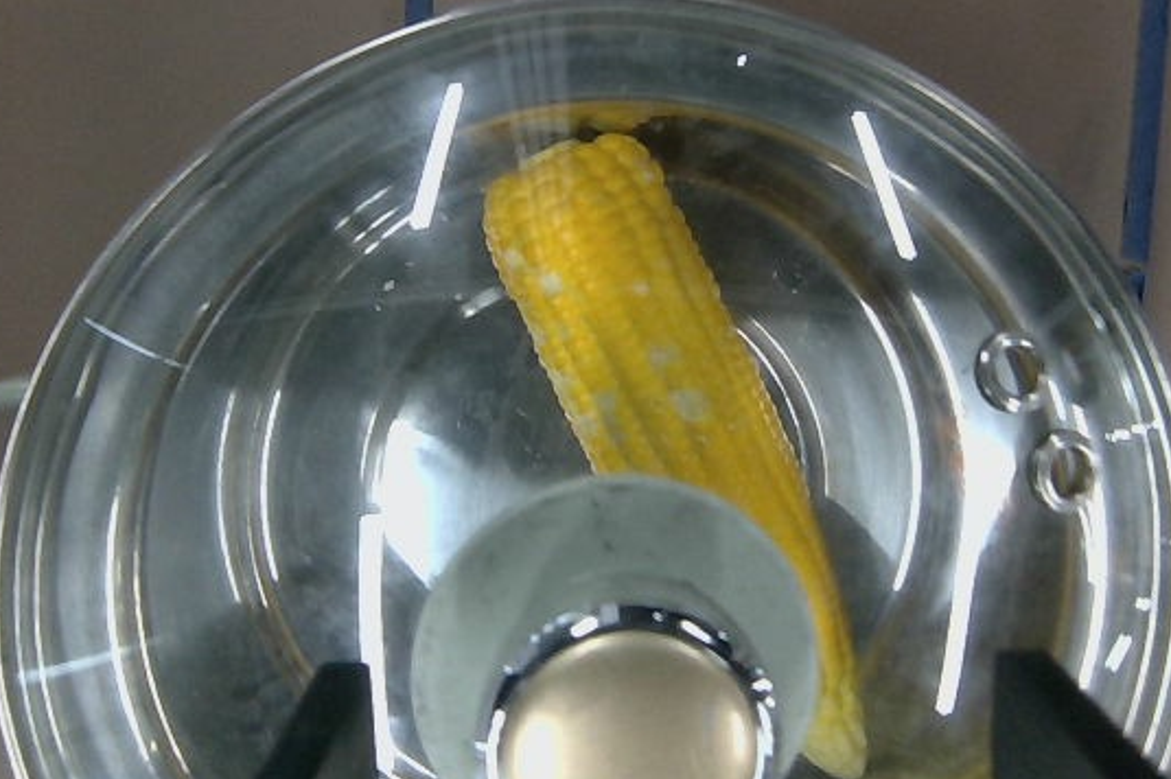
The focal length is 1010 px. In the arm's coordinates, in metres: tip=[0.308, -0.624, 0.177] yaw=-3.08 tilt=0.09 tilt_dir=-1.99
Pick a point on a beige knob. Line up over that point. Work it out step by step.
Beige knob: at (629, 736)
Going straight down, the gripper lands at: (679, 684)
Gap right in the image: about -0.009 m
Gap up in the image: about 0.000 m
Image right, in the arm's axes = (cos(yaw), sin(yaw)) = (cos(-3.08), sin(-3.08)) = (-0.998, -0.062)
Image up, in the arm's axes = (-sin(yaw), cos(yaw)) = (0.062, -0.998)
Move = gap right * image right + gap up * image up = -0.009 * (-0.998, -0.062) + 0.000 * (0.062, -0.998) = (0.009, 0.001) m
Target = tip + move = (0.308, -0.624) + (0.009, 0.001) = (0.317, -0.623) m
Distance to move = sqrt(0.009^2 + 0.001^2) = 0.009 m
Lined up already (within 0.02 m)? 0.009 < 0.02, so yes
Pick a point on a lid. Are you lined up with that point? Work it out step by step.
Lid: at (294, 392)
Going straight down, the gripper lands at: (679, 684)
Gap right in the image: about -0.089 m
Gap up in the image: about 0.037 m
Image right, in the arm's axes = (cos(yaw), sin(yaw)) = (cos(-3.08), sin(-3.08)) = (-0.998, -0.062)
Image up, in the arm's axes = (-sin(yaw), cos(yaw)) = (0.062, -0.998)
Move = gap right * image right + gap up * image up = -0.089 * (-0.998, -0.062) + 0.037 * (0.062, -0.998) = (0.091, -0.031) m
Target = tip + move = (0.308, -0.624) + (0.091, -0.031) = (0.399, -0.655) m
Distance to move = sqrt(0.091^2 + (-0.031)^2) = 0.096 m
Lined up (within 0.02 m)? 0.096 >= 0.02, so no
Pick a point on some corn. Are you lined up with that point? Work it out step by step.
Corn: at (609, 283)
Going straight down, the gripper lands at: (679, 684)
Gap right in the image: about -0.007 m
Gap up in the image: about 0.064 m
Image right, in the arm's axes = (cos(yaw), sin(yaw)) = (cos(-3.08), sin(-3.08)) = (-0.998, -0.062)
Image up, in the arm's axes = (-sin(yaw), cos(yaw)) = (0.062, -0.998)
Move = gap right * image right + gap up * image up = -0.007 * (-0.998, -0.062) + 0.064 * (0.062, -0.998) = (0.011, -0.063) m
Target = tip + move = (0.308, -0.624) + (0.011, -0.063) = (0.319, -0.687) m
Distance to move = sqrt(0.011^2 + (-0.063)^2) = 0.064 m
Lined up (within 0.02 m)? 0.064 >= 0.02, so no
